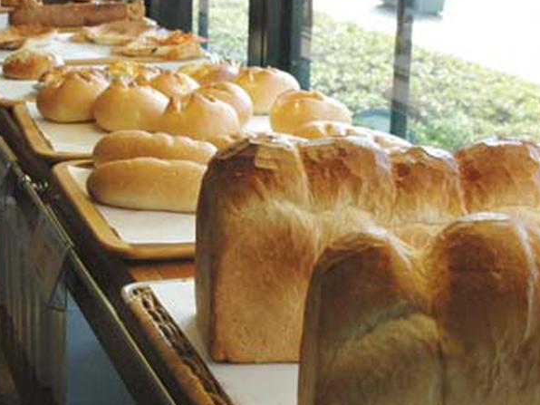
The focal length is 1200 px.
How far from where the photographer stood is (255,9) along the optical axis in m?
2.51

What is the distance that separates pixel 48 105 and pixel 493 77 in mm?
667

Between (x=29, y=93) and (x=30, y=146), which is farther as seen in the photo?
(x=29, y=93)

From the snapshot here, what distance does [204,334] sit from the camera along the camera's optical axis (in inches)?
38.9

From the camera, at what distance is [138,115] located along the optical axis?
171cm

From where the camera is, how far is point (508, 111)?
5.38ft

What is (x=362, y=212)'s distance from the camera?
3.11 ft

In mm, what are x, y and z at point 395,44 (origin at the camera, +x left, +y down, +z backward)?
(-211, -265, -2014)

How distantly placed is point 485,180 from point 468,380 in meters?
0.29

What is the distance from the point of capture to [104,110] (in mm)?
1738

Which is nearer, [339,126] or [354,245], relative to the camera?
[354,245]

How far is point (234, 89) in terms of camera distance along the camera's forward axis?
1761 millimetres

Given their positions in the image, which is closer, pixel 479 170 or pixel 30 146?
pixel 479 170

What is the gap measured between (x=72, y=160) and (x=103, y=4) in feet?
4.63

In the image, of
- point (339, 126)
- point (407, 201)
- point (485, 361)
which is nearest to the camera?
point (485, 361)

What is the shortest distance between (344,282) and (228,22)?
7.40 ft

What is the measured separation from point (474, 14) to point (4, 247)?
3.10ft

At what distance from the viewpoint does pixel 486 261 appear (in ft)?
2.32

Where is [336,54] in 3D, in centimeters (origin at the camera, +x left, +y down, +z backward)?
(-13, -28, -229)

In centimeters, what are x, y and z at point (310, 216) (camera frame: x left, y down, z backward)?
(-3, 1, -95)

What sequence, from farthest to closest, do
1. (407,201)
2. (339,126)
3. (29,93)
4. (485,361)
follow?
1. (29,93)
2. (339,126)
3. (407,201)
4. (485,361)

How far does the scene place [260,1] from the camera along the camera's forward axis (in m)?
2.49

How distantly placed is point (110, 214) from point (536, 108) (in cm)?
57
